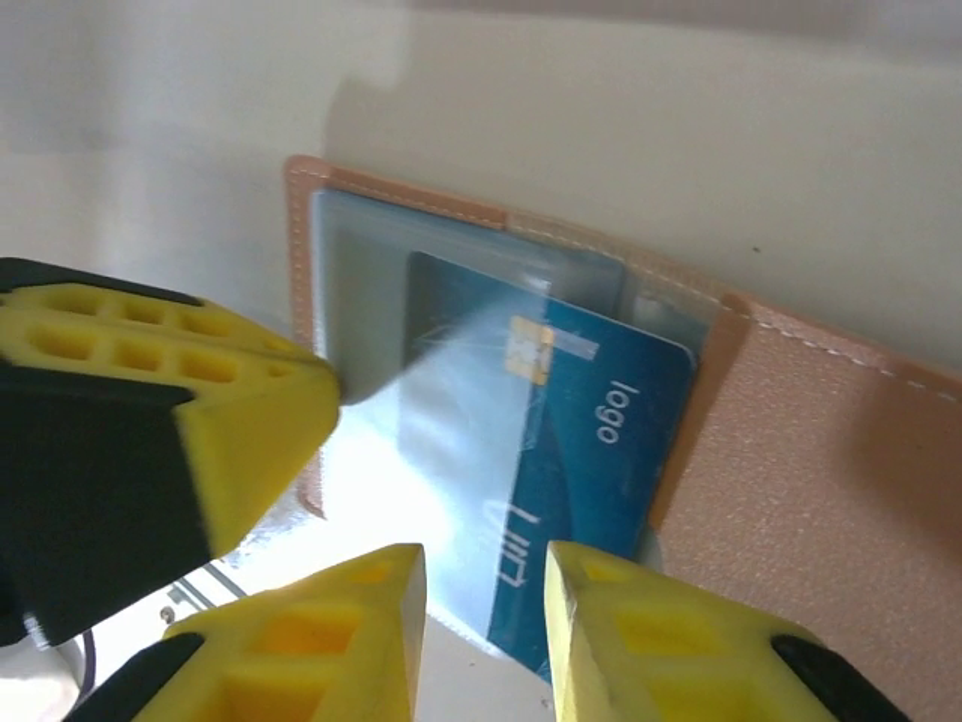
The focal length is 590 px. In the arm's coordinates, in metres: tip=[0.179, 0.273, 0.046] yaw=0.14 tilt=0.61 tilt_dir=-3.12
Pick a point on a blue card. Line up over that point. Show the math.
Blue card: pixel (586, 436)
Going straight down, the gripper lands at: (555, 501)
Gap right in the picture ≈ 0.004 m
Gap up in the picture ≈ 0.015 m
Picture right, in the arm's axes = (cos(yaw), sin(yaw)) = (cos(0.14), sin(0.14)) = (0.990, 0.140)
Picture up, in the arm's axes = (-sin(yaw), cos(yaw)) = (-0.140, 0.990)
Move = gap right * picture right + gap up * picture up = 0.004 * (0.990, 0.140) + 0.015 * (-0.140, 0.990) = (0.002, 0.015) m
Target = tip + move = (0.179, 0.273) + (0.002, 0.015) = (0.181, 0.288) m
Distance to move = sqrt(0.002^2 + 0.015^2) = 0.015 m
Lined up already (within 0.02 m)? 0.015 < 0.02, so yes
